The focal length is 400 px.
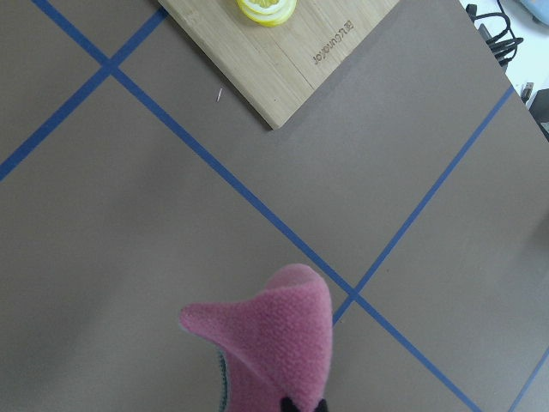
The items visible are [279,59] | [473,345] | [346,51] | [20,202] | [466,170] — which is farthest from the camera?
[473,345]

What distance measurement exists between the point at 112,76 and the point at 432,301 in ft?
1.67

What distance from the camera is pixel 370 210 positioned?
525 millimetres

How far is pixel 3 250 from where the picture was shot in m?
0.37

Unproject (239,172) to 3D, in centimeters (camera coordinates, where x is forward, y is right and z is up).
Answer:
(45.3, -4.0, 4.1)

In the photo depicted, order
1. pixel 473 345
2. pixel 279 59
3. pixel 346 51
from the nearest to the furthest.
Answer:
pixel 279 59, pixel 346 51, pixel 473 345

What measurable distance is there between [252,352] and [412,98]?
468mm

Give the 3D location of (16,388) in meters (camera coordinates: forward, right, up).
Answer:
(0.389, -0.254, -0.177)

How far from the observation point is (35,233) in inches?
15.07

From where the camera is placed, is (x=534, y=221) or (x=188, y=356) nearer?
(x=188, y=356)

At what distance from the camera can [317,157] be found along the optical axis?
489mm

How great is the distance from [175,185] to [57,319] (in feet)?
0.58

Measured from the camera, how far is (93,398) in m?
0.42

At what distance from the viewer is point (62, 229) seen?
391mm

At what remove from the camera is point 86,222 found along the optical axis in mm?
399

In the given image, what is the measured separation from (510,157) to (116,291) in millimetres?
588

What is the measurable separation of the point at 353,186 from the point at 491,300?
12.53 inches

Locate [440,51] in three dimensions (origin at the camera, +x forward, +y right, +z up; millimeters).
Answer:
(543, 226, 213)

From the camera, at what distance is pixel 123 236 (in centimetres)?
41.3

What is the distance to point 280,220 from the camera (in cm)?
47.9

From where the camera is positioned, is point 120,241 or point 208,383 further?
point 208,383

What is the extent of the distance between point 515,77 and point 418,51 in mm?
326

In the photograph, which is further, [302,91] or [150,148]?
[302,91]
